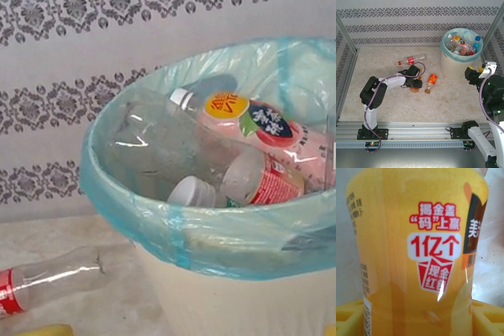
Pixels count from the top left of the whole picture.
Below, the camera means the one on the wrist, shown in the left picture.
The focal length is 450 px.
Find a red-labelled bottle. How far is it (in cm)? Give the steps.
Position in the image: (2, 292)
Opposite edges: (18, 266), (30, 307)
Size in the image = sqrt((30 - 18)^2 + (307 - 266)^2) = 43 px
Real size: about 5.9 cm
Distance from the camera = focal length * real size / size in the image = 450 * 5.9 / 43 = 61.7 cm
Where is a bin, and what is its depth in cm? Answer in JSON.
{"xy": [264, 331], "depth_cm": 35.4}
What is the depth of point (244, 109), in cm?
42.9
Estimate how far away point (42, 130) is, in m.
0.695
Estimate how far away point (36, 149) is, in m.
0.717
